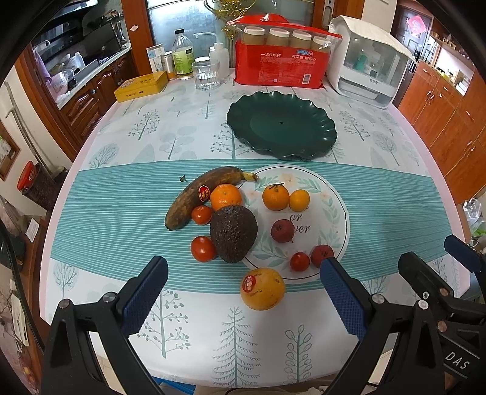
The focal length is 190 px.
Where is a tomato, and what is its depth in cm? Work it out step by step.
Location: (201, 214)
Edges: (198, 224), (204, 205)
Size in pixels = sqrt((204 - 198)^2 + (224 - 205)^2) = 20 px
True size: about 2.9 cm
Distance = focal length * true size / size in pixels = 190 * 2.9 / 20 = 27.6 cm
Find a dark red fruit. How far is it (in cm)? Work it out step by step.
Location: (282, 230)
Edges: (270, 231), (294, 231)
Size in pixels = 294 - 270 = 24 px
True size: about 3.3 cm
Distance = focal length * true size / size in pixels = 190 * 3.3 / 24 = 26.1 cm
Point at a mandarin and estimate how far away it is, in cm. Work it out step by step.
Location: (226, 197)
Edges: (210, 200), (240, 192)
Size in pixels = sqrt((240 - 210)^2 + (200 - 192)^2) = 31 px
True size: about 4.5 cm
Distance = focal length * true size / size in pixels = 190 * 4.5 / 31 = 27.6 cm
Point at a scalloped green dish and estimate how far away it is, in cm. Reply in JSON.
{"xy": [282, 126], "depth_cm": 37.8}
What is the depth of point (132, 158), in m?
0.347
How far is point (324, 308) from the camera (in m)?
0.215
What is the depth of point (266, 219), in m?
0.281
